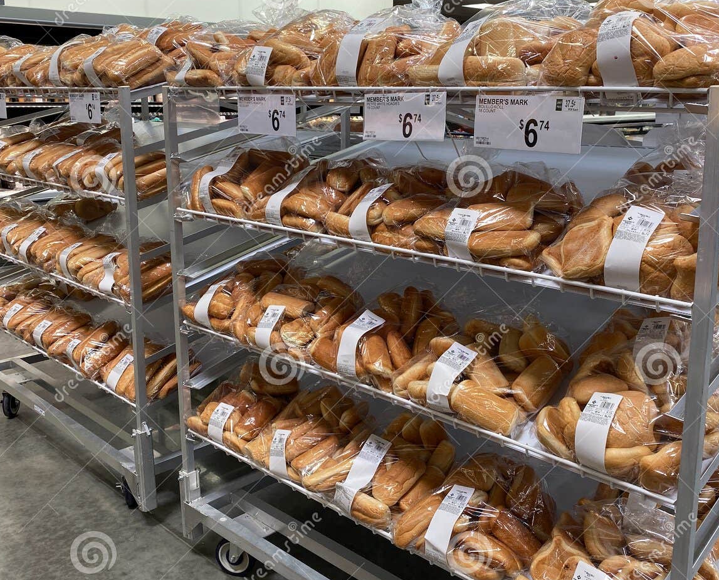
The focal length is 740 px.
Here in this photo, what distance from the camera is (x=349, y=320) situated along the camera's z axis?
2.15 m

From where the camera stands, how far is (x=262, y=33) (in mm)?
2307

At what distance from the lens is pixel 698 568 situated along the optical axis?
1504mm

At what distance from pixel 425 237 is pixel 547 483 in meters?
0.82

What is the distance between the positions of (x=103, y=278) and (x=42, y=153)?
0.79 m

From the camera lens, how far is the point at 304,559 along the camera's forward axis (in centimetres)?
256

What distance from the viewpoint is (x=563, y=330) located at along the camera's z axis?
6.37 feet

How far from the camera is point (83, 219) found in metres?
3.48

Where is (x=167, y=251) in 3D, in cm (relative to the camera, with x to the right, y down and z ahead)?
(-75, -15, 290)

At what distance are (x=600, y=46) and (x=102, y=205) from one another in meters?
2.68

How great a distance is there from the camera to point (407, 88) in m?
1.75

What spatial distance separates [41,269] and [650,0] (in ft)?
8.92

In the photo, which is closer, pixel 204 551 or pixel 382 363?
pixel 382 363

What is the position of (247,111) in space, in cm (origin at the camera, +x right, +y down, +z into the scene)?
(-34, -54, 222)

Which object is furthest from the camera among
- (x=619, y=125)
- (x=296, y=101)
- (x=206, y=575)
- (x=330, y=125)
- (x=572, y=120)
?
(x=619, y=125)

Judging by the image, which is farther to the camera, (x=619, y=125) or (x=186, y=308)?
(x=619, y=125)

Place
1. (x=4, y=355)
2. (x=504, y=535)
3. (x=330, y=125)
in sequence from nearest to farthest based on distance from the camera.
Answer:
(x=504, y=535)
(x=330, y=125)
(x=4, y=355)

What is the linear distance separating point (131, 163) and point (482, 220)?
1.44m

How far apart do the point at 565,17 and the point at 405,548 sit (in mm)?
1332

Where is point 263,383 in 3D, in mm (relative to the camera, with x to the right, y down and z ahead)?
(-326, 318, 2526)

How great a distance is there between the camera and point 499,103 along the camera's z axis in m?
1.56

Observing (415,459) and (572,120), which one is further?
(415,459)

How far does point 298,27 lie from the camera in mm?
2207
